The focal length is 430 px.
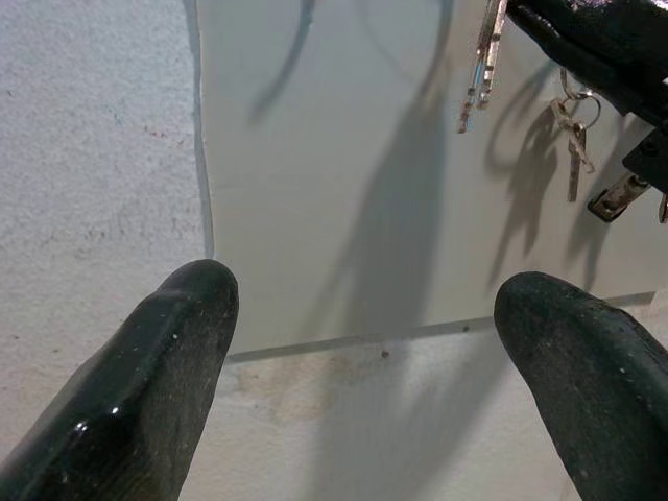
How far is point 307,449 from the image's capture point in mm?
247

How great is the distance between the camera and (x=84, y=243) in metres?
0.170

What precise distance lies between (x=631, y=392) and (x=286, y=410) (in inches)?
7.75

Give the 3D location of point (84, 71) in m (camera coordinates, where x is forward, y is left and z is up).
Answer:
(0.150, 0.090, 0.064)

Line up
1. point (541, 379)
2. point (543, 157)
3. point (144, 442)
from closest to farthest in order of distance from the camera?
point (144, 442), point (541, 379), point (543, 157)

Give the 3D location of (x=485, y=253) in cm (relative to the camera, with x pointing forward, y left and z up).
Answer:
(23.3, -8.1, -0.2)

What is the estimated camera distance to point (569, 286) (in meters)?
0.088

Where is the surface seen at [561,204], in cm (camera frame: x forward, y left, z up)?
(23.6, -12.5, 2.6)

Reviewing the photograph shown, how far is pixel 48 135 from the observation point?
0.154 meters

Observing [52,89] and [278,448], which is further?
[278,448]

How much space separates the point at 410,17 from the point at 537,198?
0.384 ft

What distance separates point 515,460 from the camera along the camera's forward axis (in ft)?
1.024

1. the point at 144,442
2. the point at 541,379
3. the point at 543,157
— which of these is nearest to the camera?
the point at 144,442

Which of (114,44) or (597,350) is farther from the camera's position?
(114,44)

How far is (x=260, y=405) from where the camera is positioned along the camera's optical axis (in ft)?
0.739

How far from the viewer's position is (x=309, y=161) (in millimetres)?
185

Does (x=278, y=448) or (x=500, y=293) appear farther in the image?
(x=278, y=448)

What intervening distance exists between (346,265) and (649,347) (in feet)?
0.491

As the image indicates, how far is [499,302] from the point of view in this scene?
0.101 meters

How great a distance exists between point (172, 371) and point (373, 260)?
155mm

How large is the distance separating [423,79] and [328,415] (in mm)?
184

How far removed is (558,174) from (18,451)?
247 mm

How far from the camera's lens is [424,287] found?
0.229 metres
